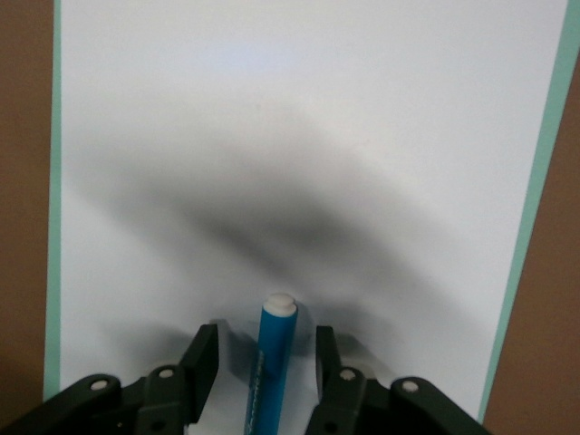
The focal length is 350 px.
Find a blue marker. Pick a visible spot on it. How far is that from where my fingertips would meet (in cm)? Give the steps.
Where the fingertips would meet: pixel (269, 346), depth ~ 16.4 cm
Blue marker: pixel (278, 310), depth ~ 15.4 cm
Ahead = object depth - fingertip depth = 15.4 - 16.4 = -1.0 cm
Right of the fingertips ~ 0.5 cm
Down from the fingertips ~ -2.0 cm
Total distance = sqrt(ahead**2 + right**2 + down**2) = sqrt((-1.0)**2 + 0.5**2 + (-2.0)**2) = 2.3 cm
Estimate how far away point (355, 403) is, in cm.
10.0
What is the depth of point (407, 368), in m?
0.170
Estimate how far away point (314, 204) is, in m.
0.158
